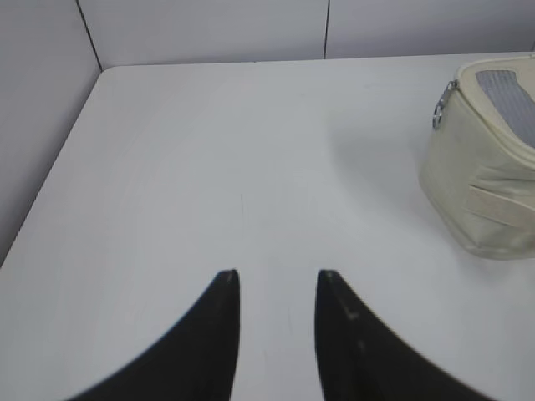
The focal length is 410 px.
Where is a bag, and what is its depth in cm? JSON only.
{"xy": [485, 167], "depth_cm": 34.7}
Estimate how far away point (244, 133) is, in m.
0.581
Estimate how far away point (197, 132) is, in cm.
58.3
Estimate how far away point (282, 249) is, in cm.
43.3
